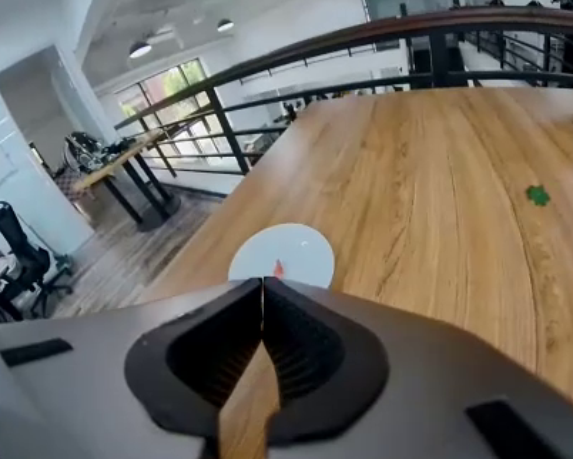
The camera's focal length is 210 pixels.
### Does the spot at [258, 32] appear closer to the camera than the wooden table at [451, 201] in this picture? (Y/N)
N

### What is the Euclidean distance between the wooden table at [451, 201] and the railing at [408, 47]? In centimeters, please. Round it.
Approx. 533 cm

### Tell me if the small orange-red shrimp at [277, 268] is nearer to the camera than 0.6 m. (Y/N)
Y

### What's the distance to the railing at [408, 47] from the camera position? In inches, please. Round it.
Approx. 128 in

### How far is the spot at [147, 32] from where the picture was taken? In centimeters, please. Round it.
Approx. 303 cm

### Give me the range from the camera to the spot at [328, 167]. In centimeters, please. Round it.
Approx. 44 cm

